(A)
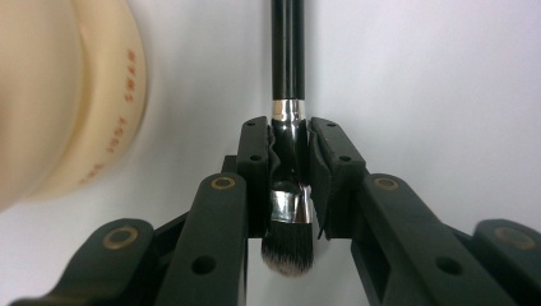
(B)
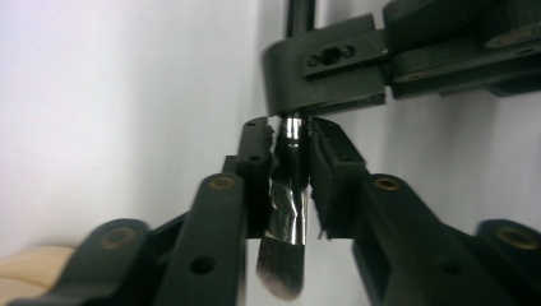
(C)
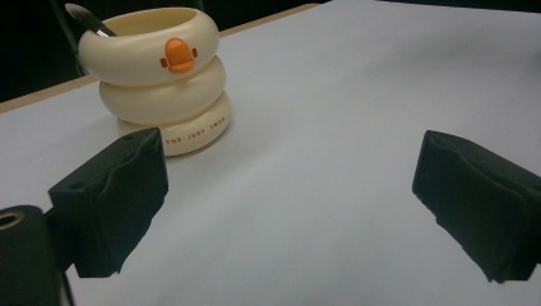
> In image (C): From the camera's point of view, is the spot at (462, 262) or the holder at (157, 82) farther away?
The holder at (157, 82)
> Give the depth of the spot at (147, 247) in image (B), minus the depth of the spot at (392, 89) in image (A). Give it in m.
-0.047m
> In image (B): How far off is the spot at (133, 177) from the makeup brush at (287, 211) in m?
0.116m
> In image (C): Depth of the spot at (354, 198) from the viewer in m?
0.188m
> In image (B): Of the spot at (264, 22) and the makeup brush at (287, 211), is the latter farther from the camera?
No
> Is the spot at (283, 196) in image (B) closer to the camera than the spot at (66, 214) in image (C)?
No
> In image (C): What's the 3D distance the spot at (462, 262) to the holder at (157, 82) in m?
0.216m
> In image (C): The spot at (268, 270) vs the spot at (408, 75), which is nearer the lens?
The spot at (268, 270)
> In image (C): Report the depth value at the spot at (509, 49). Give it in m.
0.377m
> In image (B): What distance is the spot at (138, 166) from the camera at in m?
0.167m
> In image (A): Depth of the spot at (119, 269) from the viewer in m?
0.051m
